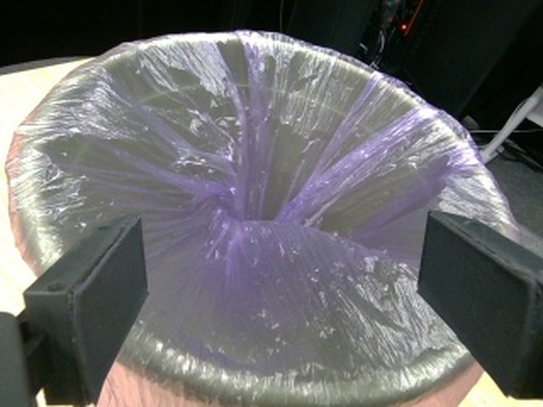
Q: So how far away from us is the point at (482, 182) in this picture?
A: I'd estimate 182 millimetres.
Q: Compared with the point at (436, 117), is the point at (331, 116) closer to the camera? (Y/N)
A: N
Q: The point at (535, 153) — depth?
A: Around 1844 millimetres.
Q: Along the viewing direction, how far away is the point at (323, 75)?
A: Depth: 244 millimetres.
